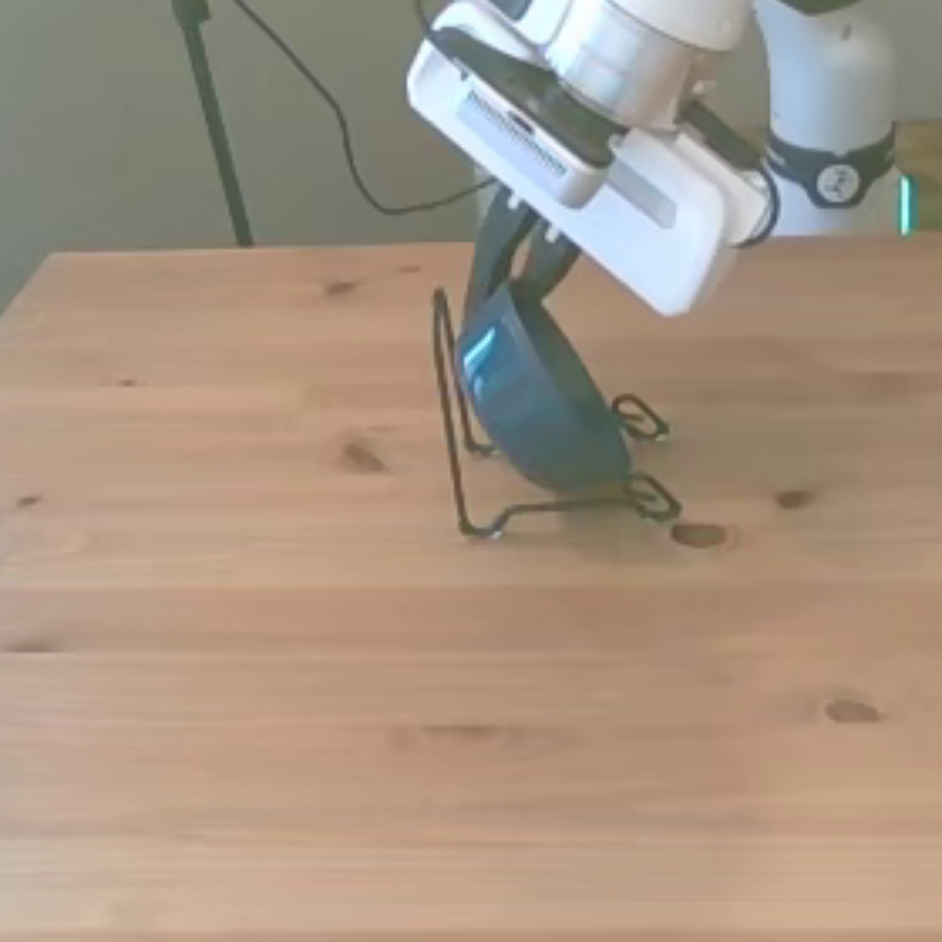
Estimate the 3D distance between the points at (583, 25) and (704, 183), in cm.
9.3
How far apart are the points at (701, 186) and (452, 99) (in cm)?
15.0
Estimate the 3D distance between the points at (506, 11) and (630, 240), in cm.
12.7
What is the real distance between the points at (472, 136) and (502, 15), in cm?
7.3
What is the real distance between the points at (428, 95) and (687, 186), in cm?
15.9
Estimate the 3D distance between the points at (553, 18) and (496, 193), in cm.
11.4
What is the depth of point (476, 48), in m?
0.679
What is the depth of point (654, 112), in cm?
62.7
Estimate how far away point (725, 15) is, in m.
0.608
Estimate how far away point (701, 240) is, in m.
0.637
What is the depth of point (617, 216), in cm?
65.8
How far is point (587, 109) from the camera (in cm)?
63.8
